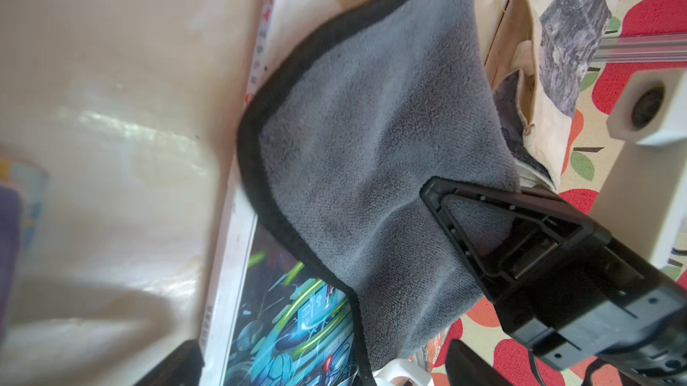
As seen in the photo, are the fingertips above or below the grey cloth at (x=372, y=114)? In the photo, the fingertips are below the grey cloth at (x=372, y=114).
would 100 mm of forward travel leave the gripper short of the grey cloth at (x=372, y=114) no
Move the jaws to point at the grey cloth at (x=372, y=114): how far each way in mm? About 22 mm to the right and 71 mm up.
